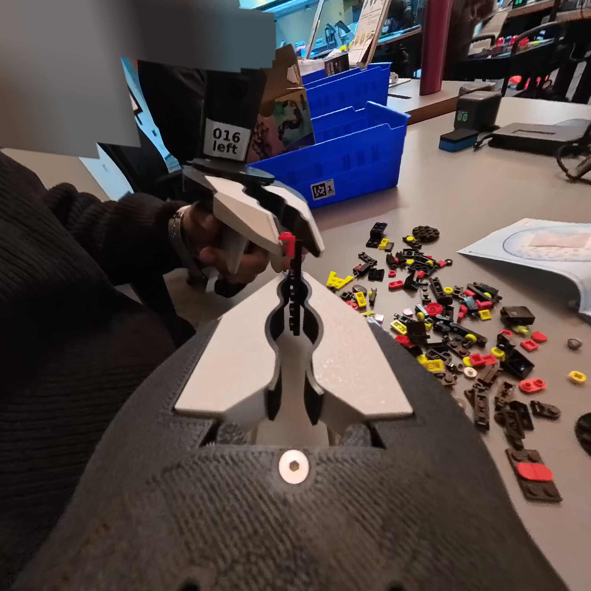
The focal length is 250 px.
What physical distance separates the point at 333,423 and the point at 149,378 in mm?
56

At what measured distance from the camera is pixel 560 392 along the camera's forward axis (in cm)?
16.8

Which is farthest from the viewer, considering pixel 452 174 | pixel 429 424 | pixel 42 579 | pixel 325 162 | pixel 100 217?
pixel 452 174

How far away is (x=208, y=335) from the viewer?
0.289ft

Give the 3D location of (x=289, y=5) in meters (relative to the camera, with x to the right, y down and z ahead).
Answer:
(-0.105, -5.351, 4.578)

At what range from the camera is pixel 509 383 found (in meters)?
0.17

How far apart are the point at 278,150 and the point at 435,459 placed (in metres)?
0.52

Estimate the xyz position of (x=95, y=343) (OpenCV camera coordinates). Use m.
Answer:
(-0.172, 0.041, 0.213)

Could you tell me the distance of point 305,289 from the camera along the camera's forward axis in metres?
0.12

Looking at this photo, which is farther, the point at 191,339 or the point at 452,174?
the point at 452,174

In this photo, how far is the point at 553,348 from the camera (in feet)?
0.62

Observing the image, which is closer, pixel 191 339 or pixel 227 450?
pixel 227 450

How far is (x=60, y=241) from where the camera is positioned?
20.9 cm

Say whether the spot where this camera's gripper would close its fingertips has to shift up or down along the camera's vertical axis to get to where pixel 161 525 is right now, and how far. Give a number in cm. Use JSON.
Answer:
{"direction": "down", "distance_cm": 5.4}

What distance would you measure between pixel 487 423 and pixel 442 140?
0.55 metres

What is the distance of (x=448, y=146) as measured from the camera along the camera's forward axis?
487 millimetres

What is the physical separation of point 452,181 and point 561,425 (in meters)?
0.37

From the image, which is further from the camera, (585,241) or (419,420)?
(585,241)

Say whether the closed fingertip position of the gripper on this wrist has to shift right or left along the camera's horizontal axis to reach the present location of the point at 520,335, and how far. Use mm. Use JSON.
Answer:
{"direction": "right", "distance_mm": 183}

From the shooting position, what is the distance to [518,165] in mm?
388

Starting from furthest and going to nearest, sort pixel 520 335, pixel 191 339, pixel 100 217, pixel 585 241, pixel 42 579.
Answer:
pixel 100 217 > pixel 585 241 > pixel 520 335 > pixel 191 339 > pixel 42 579

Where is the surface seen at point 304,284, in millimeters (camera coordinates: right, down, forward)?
(4, -5, 121)

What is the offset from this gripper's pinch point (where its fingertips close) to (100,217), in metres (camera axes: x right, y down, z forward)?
(-0.225, -0.076, 0.133)

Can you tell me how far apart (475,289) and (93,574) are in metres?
0.28

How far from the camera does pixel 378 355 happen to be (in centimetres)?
8.0

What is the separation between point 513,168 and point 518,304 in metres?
0.30

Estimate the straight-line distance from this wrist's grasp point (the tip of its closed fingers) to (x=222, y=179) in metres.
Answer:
0.10
